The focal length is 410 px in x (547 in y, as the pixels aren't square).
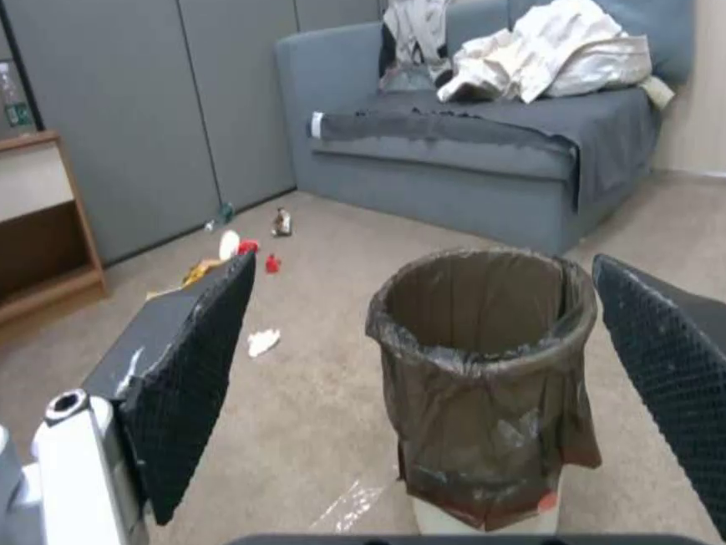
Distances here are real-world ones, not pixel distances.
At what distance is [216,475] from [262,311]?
49.4 centimetres

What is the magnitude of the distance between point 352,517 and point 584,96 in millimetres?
1153

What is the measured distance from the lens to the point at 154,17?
166.3 centimetres

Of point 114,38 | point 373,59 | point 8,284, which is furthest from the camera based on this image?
point 373,59

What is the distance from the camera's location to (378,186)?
1.637m

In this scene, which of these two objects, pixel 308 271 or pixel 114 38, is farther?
pixel 114 38

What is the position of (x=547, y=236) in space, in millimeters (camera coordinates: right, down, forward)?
(521, -76, 1131)

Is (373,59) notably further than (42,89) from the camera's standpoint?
Yes

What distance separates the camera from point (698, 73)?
1.361m

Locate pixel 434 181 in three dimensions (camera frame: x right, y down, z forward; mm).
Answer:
(250, -232, 1402)

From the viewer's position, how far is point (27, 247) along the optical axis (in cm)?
140.9

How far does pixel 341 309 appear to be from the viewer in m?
1.111

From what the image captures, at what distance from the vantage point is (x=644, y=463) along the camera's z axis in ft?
1.916

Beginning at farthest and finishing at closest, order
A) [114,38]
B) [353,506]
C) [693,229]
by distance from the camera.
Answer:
[114,38] > [693,229] > [353,506]

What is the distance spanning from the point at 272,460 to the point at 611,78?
1.243m

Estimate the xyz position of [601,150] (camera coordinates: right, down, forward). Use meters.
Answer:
(0.632, -0.241, 1.055)

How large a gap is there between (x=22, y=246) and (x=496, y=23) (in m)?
1.853

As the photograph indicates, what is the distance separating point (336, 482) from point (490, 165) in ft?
2.721

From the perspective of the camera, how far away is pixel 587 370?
0.767 meters

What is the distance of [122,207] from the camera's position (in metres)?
1.717

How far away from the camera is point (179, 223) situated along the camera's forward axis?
1.869 meters

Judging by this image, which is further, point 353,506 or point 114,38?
point 114,38

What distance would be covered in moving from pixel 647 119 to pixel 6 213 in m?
1.924
